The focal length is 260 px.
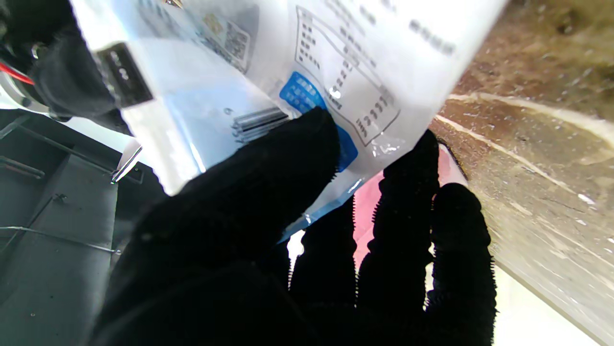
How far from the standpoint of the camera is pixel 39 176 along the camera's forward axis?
2859 mm

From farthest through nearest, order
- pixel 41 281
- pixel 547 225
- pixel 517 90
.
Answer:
pixel 41 281
pixel 547 225
pixel 517 90

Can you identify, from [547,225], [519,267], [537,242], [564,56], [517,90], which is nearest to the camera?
[564,56]

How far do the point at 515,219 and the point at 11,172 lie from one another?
411.4cm

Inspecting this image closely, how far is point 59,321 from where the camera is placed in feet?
6.336

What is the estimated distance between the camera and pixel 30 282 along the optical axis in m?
2.016

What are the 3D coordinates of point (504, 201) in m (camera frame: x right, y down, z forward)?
(0.138, 0.017, 0.185)

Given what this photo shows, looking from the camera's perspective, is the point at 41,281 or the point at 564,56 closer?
the point at 564,56

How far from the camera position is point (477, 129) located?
0.431ft

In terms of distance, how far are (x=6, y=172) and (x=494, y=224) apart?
4.085 m

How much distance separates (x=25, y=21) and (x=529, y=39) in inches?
8.53

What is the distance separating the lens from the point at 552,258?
206 millimetres

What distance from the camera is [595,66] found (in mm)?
61

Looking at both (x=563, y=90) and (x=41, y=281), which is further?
(x=41, y=281)

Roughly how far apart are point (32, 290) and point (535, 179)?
10.025 ft

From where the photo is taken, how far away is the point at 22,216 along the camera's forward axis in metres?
2.483

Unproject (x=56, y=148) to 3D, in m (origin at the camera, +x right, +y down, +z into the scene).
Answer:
(-3.185, -0.361, 3.234)

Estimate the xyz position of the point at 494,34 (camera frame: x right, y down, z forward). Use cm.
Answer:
(5.4, -4.2, 7.6)

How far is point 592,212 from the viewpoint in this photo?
4.33 inches

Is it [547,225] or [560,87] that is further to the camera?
[547,225]

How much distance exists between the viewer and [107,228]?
9.198 feet

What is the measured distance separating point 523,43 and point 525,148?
57mm

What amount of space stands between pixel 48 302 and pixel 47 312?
0.262ft
